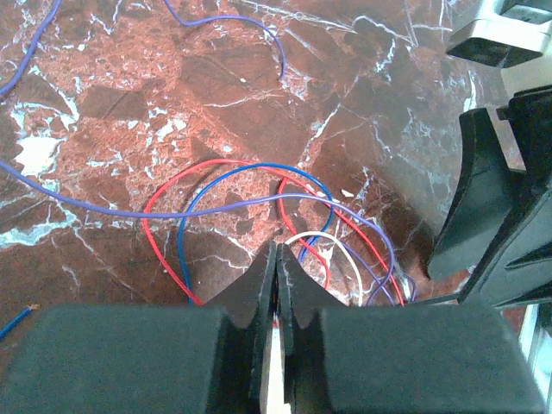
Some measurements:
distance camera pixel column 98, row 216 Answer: Seen from the camera, pixel column 98, row 216 lies at a depth of 159mm.
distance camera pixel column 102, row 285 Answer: Seen from the camera, pixel column 102, row 285 lies at a depth of 152mm.
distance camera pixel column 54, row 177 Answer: Seen from the camera, pixel column 54, row 177 lies at a depth of 156mm.
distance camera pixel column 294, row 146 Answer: Seen from the camera, pixel column 294, row 146 lies at a depth of 225mm.
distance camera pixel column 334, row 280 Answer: Seen from the camera, pixel column 334, row 280 lies at a depth of 209mm.
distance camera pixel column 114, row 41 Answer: Seen from the camera, pixel column 114, row 41 lies at a depth of 188mm.
